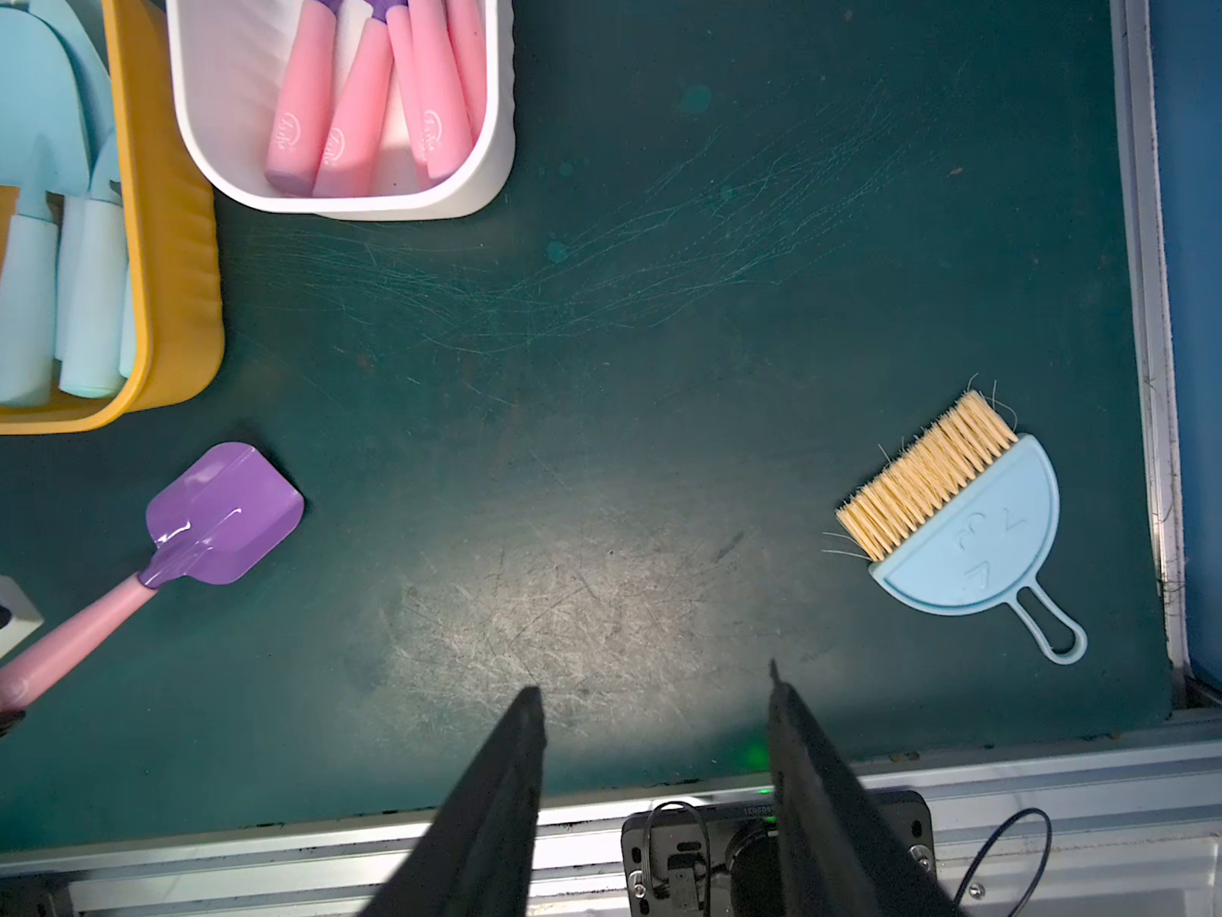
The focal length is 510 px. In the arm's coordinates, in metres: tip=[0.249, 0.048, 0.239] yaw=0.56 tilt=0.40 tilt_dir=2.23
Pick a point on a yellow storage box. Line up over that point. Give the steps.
Yellow storage box: pixel (179, 335)
Where the gripper would land: (665, 495)
Error right in the image ~ -0.276 m
Error up in the image ~ 0.088 m
Image right, in the arm's axes = (cos(yaw), sin(yaw)) = (cos(0.56), sin(0.56)) = (0.847, 0.531)
Image up, in the arm's axes = (-sin(yaw), cos(yaw)) = (-0.531, 0.847)
Move = error right * image right + error up * image up = -0.276 * (0.847, 0.531) + 0.088 * (-0.531, 0.847) = (-0.281, -0.072) m
New position = tip + move = (0.249, 0.048) + (-0.281, -0.072) = (-0.032, -0.024) m
Length of the move = sqrt((-0.281)**2 + (-0.072)**2) = 0.290 m
Lined up before moving (within 0.02 m)? 0.290 >= 0.02, so no
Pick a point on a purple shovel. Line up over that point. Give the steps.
Purple shovel: pixel (225, 513)
Where the gripper would land: (665, 495)
Error right in the image ~ -0.275 m
Error up in the image ~ -0.012 m
Image right, in the arm's axes = (cos(yaw), sin(yaw)) = (cos(0.56), sin(0.56)) = (0.847, 0.531)
Image up, in the arm's axes = (-sin(yaw), cos(yaw)) = (-0.531, 0.847)
Move = error right * image right + error up * image up = -0.275 * (0.847, 0.531) + (-0.012) * (-0.531, 0.847) = (-0.227, -0.156) m
New position = tip + move = (0.249, 0.048) + (-0.227, -0.156) = (0.022, -0.108) m
Length of the move = sqrt((-0.227)**2 + (-0.156)**2) = 0.275 m
Lined up before moving (within 0.02 m)? 0.275 >= 0.02, so no
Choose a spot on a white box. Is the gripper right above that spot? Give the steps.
White box: pixel (230, 36)
Where the gripper would land: (665, 495)
Error right in the image ~ -0.238 m
Error up in the image ~ 0.239 m
Image right, in the arm's axes = (cos(yaw), sin(yaw)) = (cos(0.56), sin(0.56)) = (0.847, 0.531)
Image up, in the arm's axes = (-sin(yaw), cos(yaw)) = (-0.531, 0.847)
Move = error right * image right + error up * image up = -0.238 * (0.847, 0.531) + 0.239 * (-0.531, 0.847) = (-0.328, 0.076) m
New position = tip + move = (0.249, 0.048) + (-0.328, 0.076) = (-0.079, 0.124) m
Length of the move = sqrt((-0.328)**2 + 0.076**2) = 0.337 m
Lined up (within 0.02 m)? 0.337 >= 0.02, so no
